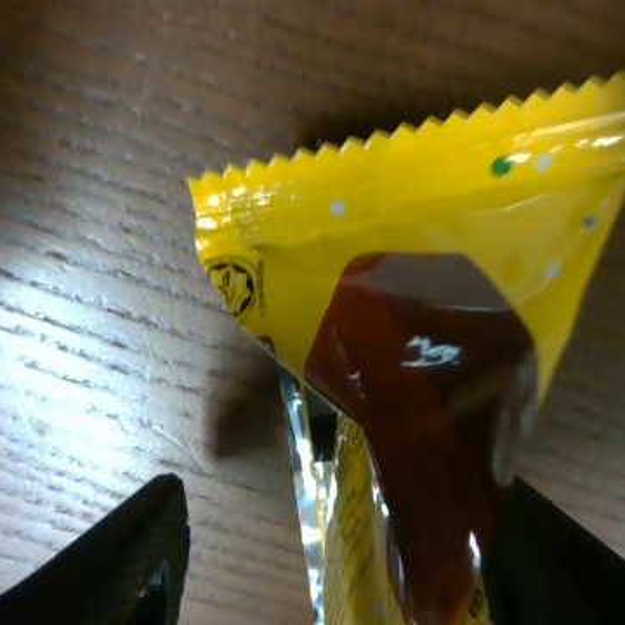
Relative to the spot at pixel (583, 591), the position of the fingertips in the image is higher.
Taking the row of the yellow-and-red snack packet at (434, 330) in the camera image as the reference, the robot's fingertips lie below it.
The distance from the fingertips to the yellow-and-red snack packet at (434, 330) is 37 mm.
